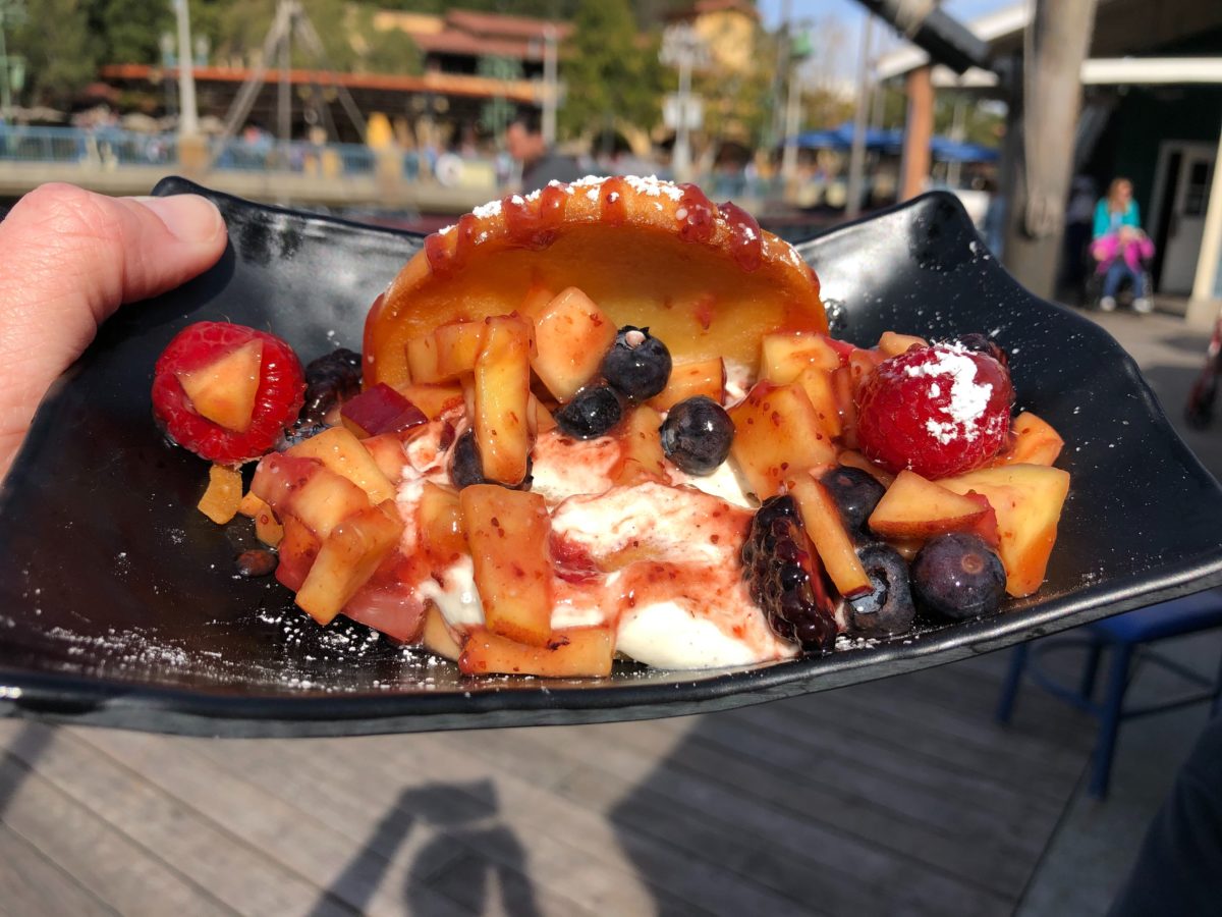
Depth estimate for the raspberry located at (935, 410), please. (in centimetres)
Close to 20.6 centimetres.

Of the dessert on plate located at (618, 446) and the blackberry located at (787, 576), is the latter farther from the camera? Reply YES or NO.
NO

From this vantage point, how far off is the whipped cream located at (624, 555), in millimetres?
About 207 millimetres from the camera.

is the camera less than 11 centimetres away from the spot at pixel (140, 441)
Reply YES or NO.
NO

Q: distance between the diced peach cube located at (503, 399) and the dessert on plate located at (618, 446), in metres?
Just about 0.022 metres.

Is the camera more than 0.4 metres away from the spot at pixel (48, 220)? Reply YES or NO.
NO

